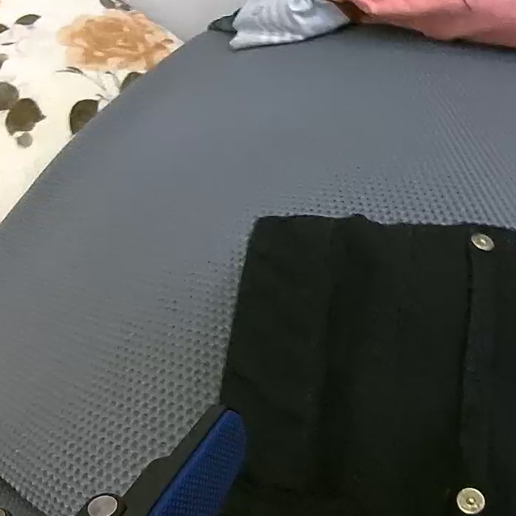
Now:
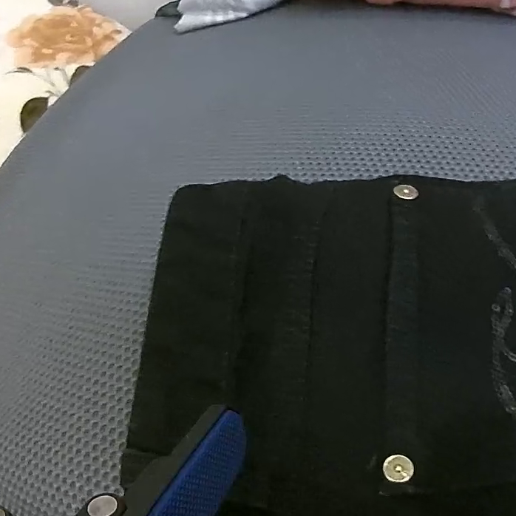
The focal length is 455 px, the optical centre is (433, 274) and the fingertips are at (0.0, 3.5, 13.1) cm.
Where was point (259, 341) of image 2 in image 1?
[341, 377]
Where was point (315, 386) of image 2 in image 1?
[395, 422]
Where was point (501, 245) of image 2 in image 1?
out of view
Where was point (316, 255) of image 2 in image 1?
[398, 298]
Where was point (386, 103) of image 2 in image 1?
[447, 144]
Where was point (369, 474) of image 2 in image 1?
[443, 505]
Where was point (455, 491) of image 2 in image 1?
out of view
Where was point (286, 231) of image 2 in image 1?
[367, 271]
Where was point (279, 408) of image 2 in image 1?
[360, 441]
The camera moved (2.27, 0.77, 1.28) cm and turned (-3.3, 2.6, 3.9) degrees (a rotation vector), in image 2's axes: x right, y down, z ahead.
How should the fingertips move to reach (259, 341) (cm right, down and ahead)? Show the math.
In image 1: (341, 377)
Lens distortion: too large to triangulate
Estimated depth: about 15.2 cm
Right of the camera: about -6.2 cm
Down from the camera: about 2.4 cm
Offset = (right, down, depth) - fingertips = (-6.2, 2.4, 15.2) - (0.0, 3.5, 13.1) = (-6.2, -1.1, 2.1) cm
If I closed now, would that point be between the fingertips? no
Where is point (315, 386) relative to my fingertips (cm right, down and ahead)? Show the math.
In image 1: (395, 422)
Lens distortion: small
Without the rotation = (395, 422) rotated by (3.3, -2.6, -3.9) degrees = (384, 397)
Disparity in x = 384 - 315 = 69 px
Pixels from centre = 384 - 433 = -49 px
Depth = (focal length * move right - pixels from centre * move ahead) / disparity = (455 * 2.27 - (-49) * 1.28) / 69 = (1032.85 - (-62.72)) / 69 = 1095.57 / 69 = 15.9 cm
Right of the camera: about -4.3 cm
Down from the camera: about 4.1 cm
Offset = (right, down, depth) - fingertips = (-4.3, 4.1, 15.9) - (0.0, 3.5, 13.1) = (-4.3, 0.6, 2.8) cm
If I closed now, would that point be between the fingertips? no
